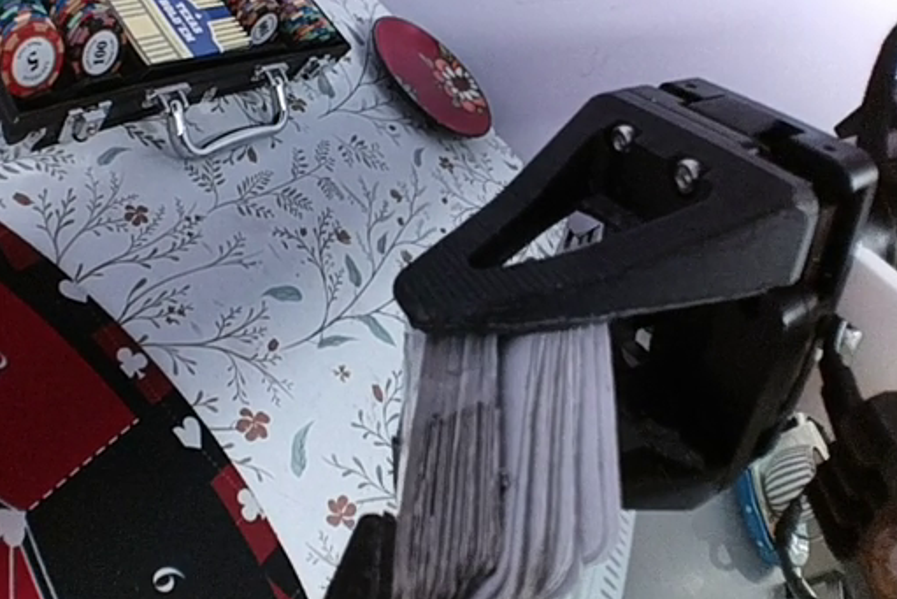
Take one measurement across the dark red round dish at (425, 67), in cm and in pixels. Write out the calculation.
Physical size ≈ 15.6 cm
Edges: (378, 24), (487, 133)
Size in the image = sqrt((487 - 378)^2 + (133 - 24)^2) = 154 px
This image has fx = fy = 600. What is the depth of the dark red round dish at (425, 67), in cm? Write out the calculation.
Depth = focal length * physical size / size in the image = 600 * 15.6 / 154 = 60.8 cm
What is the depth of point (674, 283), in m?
0.105
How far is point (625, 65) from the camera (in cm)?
63.9
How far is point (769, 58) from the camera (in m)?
0.576
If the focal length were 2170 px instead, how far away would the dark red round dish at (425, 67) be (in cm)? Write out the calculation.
Depth = focal length * physical size / size in the image = 2170 * 15.6 / 154 = 219.8 cm
